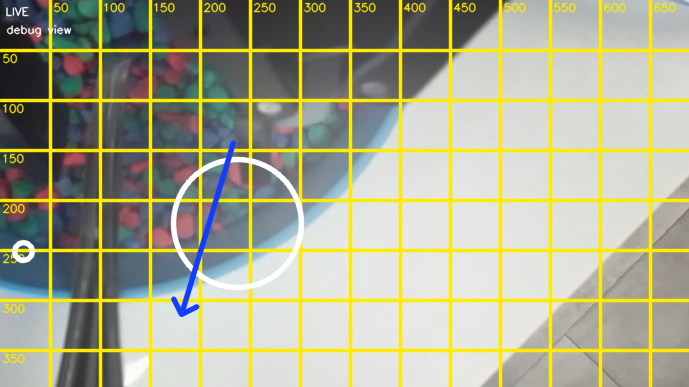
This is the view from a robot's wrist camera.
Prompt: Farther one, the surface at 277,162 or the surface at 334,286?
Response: The surface at 334,286

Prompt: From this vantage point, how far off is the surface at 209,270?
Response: Roughly 16.5 cm

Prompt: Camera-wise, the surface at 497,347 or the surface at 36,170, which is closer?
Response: The surface at 36,170

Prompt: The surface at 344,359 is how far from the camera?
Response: Roughly 22.5 cm

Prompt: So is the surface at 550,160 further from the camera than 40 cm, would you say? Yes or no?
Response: No

